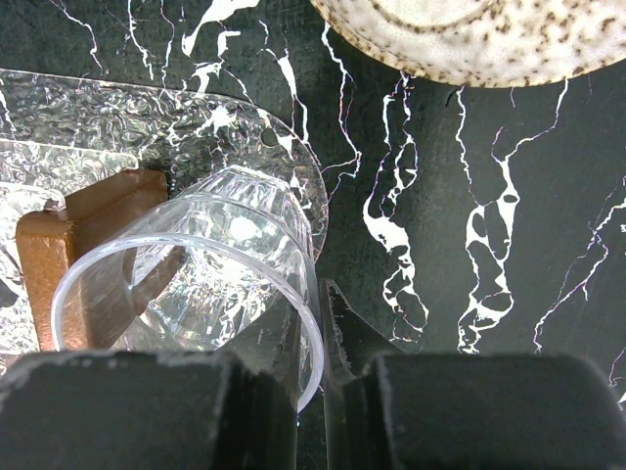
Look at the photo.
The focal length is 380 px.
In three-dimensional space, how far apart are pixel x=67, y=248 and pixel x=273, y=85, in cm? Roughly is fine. 11 centimetres
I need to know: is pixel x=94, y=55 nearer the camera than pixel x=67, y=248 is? No
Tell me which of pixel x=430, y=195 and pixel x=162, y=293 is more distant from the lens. Pixel x=430, y=195
